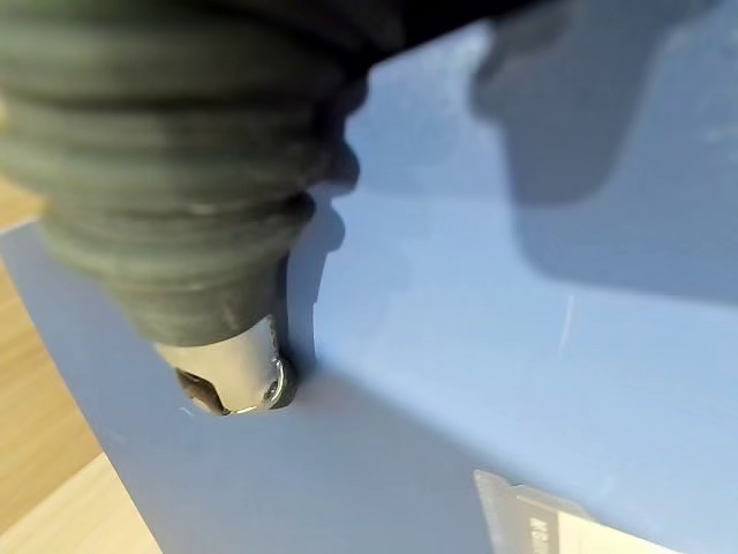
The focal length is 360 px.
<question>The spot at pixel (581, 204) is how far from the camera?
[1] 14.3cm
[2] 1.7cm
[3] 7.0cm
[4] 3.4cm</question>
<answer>[3]</answer>
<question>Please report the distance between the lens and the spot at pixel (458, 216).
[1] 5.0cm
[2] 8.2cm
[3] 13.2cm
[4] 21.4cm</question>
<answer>[2]</answer>
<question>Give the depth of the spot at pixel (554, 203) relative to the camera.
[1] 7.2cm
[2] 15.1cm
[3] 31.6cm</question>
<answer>[1]</answer>
